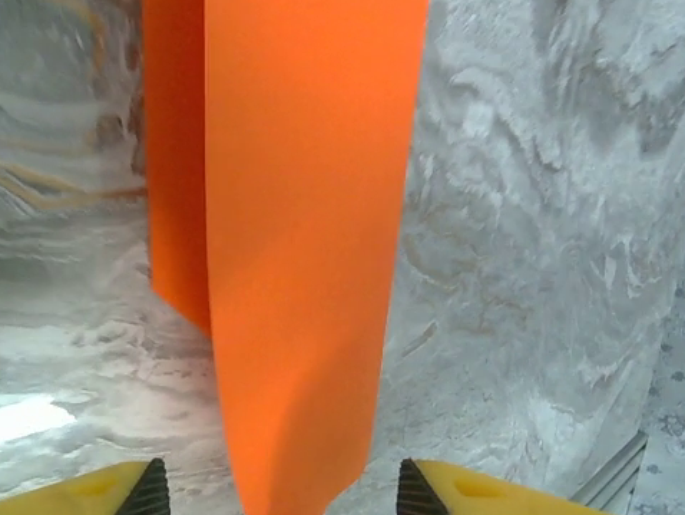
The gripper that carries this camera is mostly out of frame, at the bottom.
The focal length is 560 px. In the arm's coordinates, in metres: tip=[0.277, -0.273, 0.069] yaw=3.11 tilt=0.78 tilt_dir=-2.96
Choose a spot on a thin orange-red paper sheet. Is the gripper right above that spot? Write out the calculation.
Thin orange-red paper sheet: pixel (285, 38)
Where the gripper would land: (105, 370)
Gap right in the image ≈ 0.047 m
Gap up in the image ≈ 0.077 m
Image right, in the arm's axes = (cos(yaw), sin(yaw)) = (cos(3.11), sin(3.11)) = (-1.000, 0.032)
Image up, in the arm's axes = (-sin(yaw), cos(yaw)) = (-0.032, -1.000)
Move = gap right × image right + gap up × image up = 0.047 × (-1.000, 0.032) + 0.077 × (-0.032, -1.000) = (-0.049, -0.075) m
New position = tip + move = (0.277, -0.273) + (-0.049, -0.075) = (0.228, -0.348) m
Length of the move = √((-0.049)² + (-0.075)²) = 0.090 m
Lined up (within 0.02 m)? 0.090 ≥ 0.02, so no
